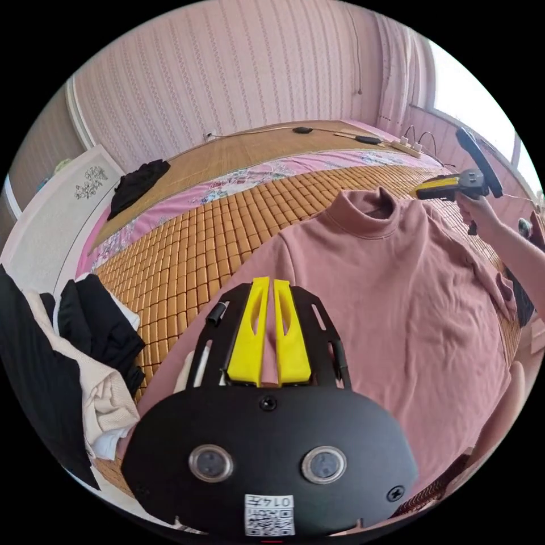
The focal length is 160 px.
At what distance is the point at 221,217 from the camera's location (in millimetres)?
374

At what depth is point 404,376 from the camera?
153mm

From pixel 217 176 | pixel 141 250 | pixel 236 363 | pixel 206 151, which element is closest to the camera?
pixel 236 363

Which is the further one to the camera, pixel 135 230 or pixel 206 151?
pixel 206 151

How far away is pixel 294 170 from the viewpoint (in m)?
0.448

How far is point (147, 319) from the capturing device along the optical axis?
25.6cm

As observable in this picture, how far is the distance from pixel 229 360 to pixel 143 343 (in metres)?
0.234

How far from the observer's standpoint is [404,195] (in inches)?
13.61

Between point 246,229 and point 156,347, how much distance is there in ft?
0.970

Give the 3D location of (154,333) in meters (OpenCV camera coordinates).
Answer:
(-0.226, 0.103, 0.240)

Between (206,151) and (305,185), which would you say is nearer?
(305,185)

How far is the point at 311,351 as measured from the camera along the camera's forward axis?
7.0cm

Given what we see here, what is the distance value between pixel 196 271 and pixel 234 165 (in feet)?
1.654

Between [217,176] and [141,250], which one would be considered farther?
[217,176]

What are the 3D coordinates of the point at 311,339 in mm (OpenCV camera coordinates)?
(18, 30, 75)

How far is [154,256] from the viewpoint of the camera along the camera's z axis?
342mm

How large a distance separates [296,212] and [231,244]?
161 millimetres

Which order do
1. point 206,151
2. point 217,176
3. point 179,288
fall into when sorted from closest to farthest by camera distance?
point 179,288, point 217,176, point 206,151

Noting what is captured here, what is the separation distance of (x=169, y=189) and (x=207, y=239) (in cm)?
48.4

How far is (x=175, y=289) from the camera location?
0.923 feet

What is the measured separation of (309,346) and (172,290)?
303 mm

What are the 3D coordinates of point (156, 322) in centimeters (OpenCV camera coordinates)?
(-22.4, 8.4, 25.0)

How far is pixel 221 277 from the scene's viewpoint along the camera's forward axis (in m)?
0.280
